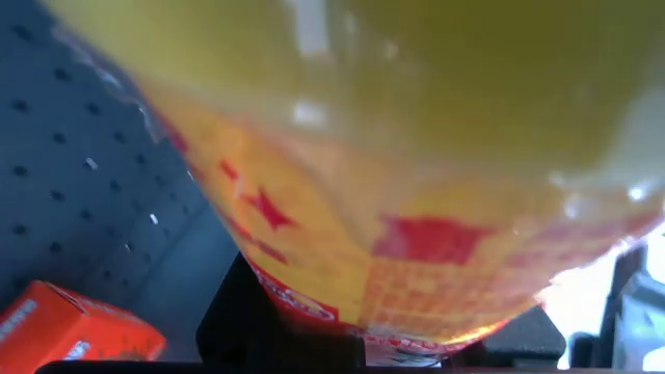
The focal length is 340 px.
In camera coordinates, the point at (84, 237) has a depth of 21.8 centimetres.
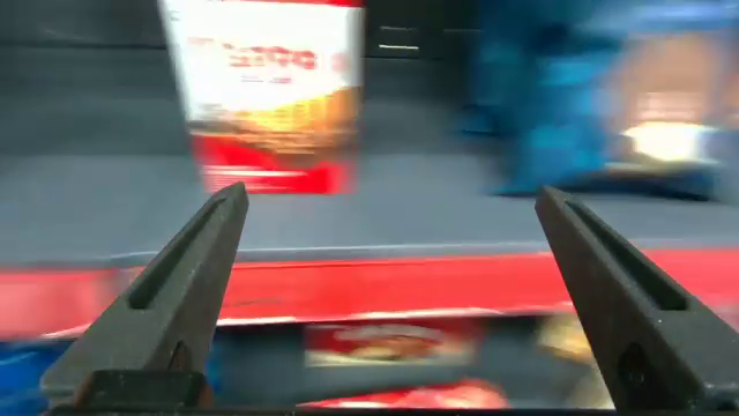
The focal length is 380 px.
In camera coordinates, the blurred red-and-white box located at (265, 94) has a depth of 24.5 centimetres.
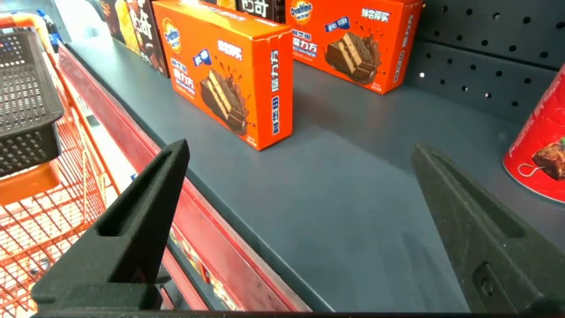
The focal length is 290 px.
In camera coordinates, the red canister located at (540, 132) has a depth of 21.6 centimetres.
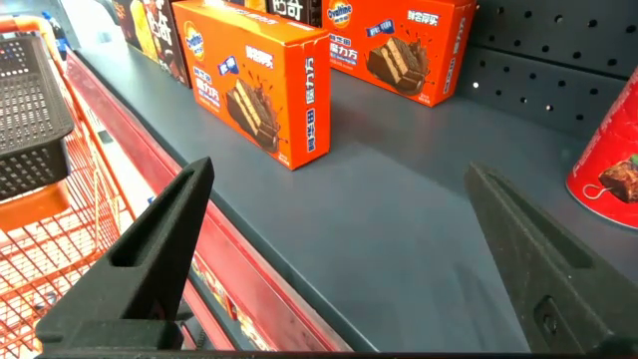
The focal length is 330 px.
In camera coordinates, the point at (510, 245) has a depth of 9.5 centimetres.
